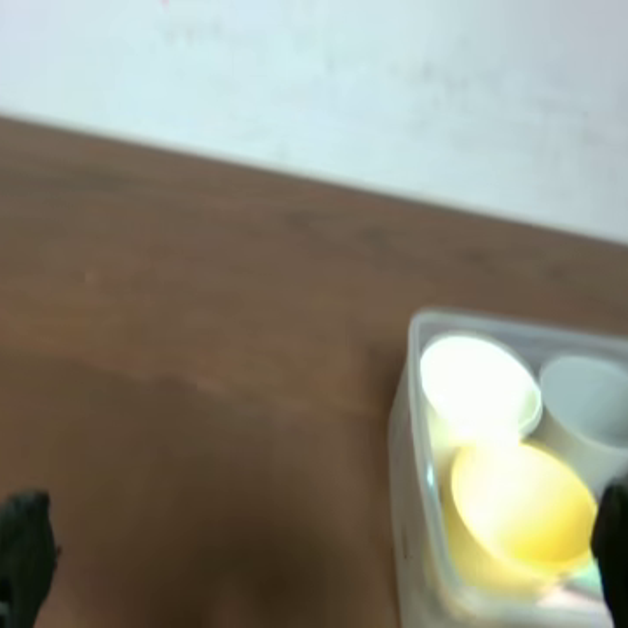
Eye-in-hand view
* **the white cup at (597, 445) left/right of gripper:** Right
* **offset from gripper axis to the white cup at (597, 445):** 162 millimeters right / 135 millimeters down
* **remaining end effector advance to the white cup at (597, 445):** 184 millimeters
